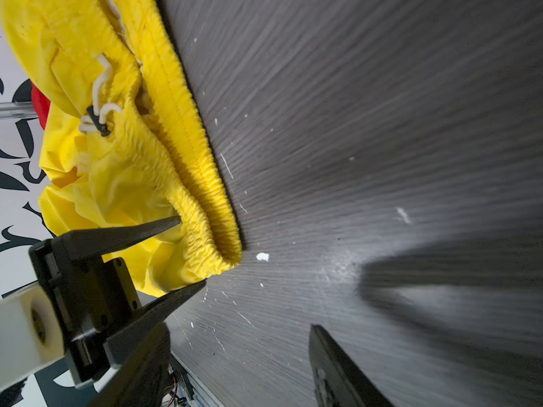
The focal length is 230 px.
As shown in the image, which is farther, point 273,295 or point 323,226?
point 273,295

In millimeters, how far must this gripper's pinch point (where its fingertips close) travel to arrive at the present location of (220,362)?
215

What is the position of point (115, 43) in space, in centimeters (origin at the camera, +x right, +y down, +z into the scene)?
(-10.7, -10.3, 14.4)

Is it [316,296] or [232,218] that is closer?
[316,296]

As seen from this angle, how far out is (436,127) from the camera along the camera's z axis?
0.226 feet

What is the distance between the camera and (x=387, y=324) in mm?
98

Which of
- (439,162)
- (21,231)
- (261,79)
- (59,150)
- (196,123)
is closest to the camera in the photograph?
(439,162)

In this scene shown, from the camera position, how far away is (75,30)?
0.462 ft

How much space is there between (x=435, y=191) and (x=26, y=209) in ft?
3.039

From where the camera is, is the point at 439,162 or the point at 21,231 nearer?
the point at 439,162

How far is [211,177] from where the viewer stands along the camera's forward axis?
14.0cm

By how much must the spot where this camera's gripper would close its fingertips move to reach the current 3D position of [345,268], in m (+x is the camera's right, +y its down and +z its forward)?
(0.045, -0.025, 0.010)

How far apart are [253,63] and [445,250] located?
9.6cm

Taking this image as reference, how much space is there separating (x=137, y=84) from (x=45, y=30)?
3.09 inches

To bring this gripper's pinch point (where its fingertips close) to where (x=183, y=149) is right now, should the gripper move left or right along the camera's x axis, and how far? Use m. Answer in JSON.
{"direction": "left", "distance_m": 0.044}

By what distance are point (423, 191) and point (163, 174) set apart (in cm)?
14.4

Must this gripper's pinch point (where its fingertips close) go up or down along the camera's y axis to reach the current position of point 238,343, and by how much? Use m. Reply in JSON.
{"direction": "down", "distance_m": 0.071}

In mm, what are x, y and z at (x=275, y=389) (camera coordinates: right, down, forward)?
(2, 141, 185)

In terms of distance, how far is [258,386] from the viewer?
0.678 feet

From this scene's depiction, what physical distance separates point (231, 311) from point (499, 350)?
0.165 meters

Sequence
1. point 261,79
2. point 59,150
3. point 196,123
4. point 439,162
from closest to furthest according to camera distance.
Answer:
1. point 439,162
2. point 261,79
3. point 196,123
4. point 59,150

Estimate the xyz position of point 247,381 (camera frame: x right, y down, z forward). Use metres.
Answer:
(-0.025, 0.163, 0.221)

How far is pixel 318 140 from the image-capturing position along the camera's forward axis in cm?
9.2

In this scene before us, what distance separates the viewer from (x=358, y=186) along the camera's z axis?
0.088 meters

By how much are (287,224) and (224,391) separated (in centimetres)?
28.7

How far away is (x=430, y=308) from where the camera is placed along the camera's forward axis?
8.5cm

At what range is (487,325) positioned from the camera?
7.6 centimetres
